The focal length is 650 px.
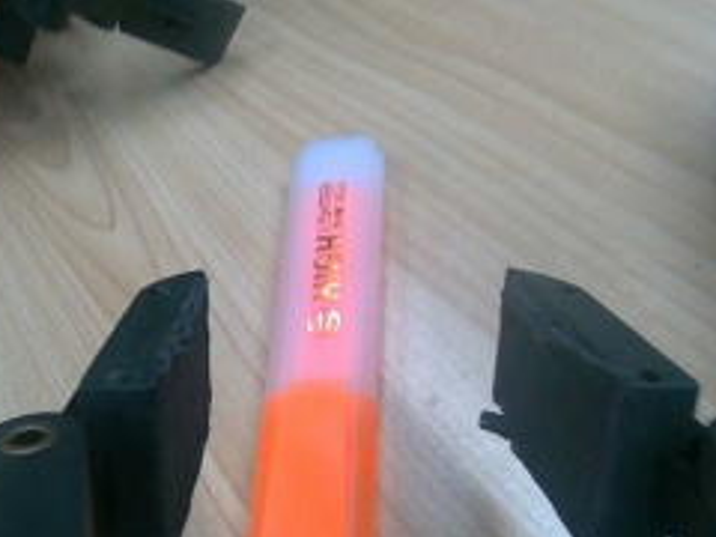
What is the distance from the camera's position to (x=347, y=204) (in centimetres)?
17.0

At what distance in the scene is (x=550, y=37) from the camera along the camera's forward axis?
223mm

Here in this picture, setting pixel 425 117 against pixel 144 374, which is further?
pixel 425 117

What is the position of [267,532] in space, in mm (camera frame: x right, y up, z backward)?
(-18, -51, -122)

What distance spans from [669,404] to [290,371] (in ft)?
0.282

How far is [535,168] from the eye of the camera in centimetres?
18.6

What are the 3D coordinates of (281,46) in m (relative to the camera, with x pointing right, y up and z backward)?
(-0.029, 0.083, -0.242)

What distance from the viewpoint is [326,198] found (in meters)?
0.172

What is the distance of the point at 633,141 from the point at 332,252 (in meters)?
0.092

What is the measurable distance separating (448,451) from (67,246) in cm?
12.7

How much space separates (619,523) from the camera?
0.076 metres

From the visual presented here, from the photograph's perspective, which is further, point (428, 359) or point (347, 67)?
point (347, 67)

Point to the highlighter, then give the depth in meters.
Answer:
[326,374], 0.140 meters

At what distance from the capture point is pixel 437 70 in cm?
21.9

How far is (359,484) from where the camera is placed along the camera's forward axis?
126 mm

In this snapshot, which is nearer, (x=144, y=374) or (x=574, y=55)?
(x=144, y=374)

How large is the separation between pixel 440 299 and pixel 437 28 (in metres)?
0.119

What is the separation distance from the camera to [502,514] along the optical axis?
0.419 feet
